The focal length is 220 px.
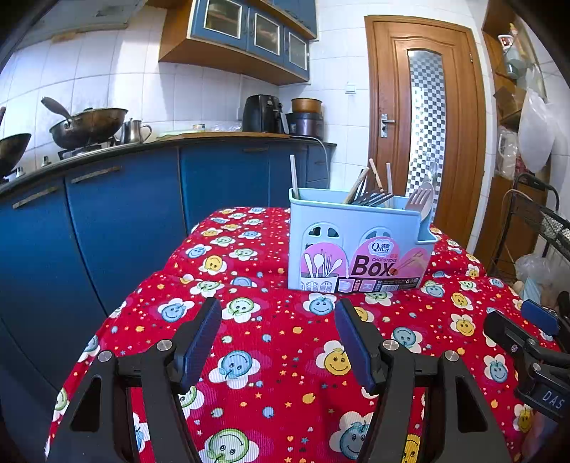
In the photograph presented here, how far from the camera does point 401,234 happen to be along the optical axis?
0.22 meters

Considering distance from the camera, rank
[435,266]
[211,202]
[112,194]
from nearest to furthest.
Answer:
[435,266], [112,194], [211,202]

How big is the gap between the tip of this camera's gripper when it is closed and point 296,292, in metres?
0.12

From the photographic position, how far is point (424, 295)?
23.3 cm

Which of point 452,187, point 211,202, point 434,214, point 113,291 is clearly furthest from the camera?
point 434,214

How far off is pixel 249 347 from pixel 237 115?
1.54 meters

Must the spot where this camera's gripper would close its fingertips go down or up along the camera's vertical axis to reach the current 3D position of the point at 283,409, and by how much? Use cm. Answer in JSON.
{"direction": "down", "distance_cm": 8.3}

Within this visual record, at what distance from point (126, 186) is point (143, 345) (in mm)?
525

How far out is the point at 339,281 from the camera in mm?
247

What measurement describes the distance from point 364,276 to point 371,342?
176 millimetres

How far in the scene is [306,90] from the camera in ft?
4.77

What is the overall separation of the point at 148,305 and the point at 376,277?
268 mm

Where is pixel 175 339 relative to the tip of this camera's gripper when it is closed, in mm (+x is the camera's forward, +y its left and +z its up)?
(-54, 42, -4)

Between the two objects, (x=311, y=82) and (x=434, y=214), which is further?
(x=311, y=82)

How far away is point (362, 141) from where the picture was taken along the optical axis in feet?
4.59

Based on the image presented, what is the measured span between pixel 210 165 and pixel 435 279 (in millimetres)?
750

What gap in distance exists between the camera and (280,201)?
3.841ft

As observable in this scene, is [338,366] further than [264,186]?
No

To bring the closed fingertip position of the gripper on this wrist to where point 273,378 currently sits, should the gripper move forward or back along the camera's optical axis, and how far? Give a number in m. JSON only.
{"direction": "forward", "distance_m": 0.019}

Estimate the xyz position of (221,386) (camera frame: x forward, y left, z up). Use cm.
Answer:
(13.9, 4.5, -11.0)

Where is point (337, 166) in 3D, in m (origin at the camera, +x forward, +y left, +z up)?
(1.575, -0.441, 0.597)

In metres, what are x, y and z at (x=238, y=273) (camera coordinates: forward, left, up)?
(0.308, 0.059, -0.042)

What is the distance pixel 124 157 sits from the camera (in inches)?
18.36

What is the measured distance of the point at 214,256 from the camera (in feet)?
1.05

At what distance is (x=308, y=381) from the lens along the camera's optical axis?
0.15 meters

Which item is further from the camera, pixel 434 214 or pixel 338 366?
pixel 434 214

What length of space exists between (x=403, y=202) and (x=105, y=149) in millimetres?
687
